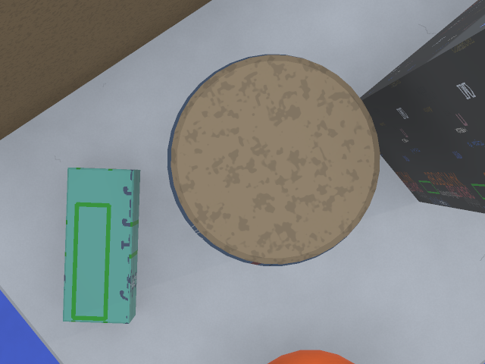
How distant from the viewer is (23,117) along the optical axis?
1.264ft

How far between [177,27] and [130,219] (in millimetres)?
95

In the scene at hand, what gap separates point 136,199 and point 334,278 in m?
0.101

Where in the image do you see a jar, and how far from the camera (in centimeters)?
[273, 160], 24.9 centimeters

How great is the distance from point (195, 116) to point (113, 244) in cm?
14.3

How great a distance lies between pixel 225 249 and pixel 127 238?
133mm

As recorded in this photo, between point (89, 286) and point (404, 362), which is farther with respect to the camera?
point (404, 362)

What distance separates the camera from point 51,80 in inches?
13.82

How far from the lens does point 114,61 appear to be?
391mm

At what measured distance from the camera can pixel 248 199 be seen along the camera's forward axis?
24.9cm

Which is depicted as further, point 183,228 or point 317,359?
point 183,228

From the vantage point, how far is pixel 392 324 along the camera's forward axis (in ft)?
1.314

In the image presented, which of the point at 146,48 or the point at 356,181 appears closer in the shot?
the point at 356,181

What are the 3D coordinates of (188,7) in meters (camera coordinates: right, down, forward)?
(-0.025, -0.080, 0.382)

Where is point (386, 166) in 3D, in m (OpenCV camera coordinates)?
(0.069, -0.007, 0.399)

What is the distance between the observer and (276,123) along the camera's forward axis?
24.8cm

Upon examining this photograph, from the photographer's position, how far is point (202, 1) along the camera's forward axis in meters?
0.387

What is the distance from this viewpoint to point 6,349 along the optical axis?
1.066 meters
